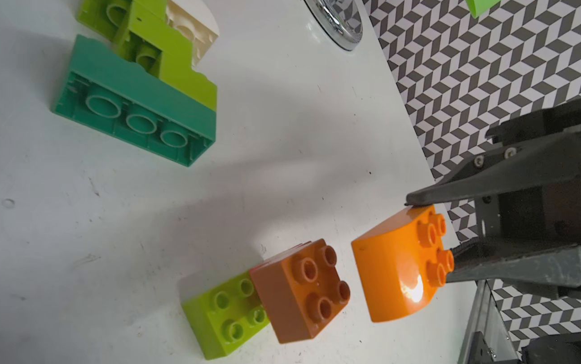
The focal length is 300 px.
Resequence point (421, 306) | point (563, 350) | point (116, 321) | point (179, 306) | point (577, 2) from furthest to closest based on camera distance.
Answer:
point (577, 2), point (563, 350), point (179, 306), point (116, 321), point (421, 306)

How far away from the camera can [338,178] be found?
1.063ft

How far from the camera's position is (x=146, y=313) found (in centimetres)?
14.7

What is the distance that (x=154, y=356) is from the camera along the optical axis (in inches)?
5.53

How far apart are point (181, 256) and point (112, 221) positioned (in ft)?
0.118

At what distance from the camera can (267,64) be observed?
310mm

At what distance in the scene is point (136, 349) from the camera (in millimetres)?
137

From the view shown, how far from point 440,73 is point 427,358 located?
1.744 ft

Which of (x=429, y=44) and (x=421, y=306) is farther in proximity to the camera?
(x=429, y=44)

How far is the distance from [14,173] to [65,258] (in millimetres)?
37

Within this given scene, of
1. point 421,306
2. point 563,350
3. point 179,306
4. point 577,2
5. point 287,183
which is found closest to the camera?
point 421,306

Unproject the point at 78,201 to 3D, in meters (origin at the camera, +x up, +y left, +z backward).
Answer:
(-0.010, 0.094, -0.150)

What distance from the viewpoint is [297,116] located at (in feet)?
1.028

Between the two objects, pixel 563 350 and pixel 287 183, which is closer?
pixel 287 183

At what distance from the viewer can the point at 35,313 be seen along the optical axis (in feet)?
0.401

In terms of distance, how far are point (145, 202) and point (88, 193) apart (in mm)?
25

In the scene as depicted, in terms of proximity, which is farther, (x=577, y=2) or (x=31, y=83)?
(x=577, y=2)

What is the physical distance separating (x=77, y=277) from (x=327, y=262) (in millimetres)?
107

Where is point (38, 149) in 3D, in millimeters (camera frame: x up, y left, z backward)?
(11, 107, -149)

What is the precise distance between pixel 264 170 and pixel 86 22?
0.126 meters

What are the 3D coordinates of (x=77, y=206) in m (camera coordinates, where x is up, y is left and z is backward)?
(-0.012, 0.094, -0.148)

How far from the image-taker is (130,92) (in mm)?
156

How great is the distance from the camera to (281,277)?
0.118m
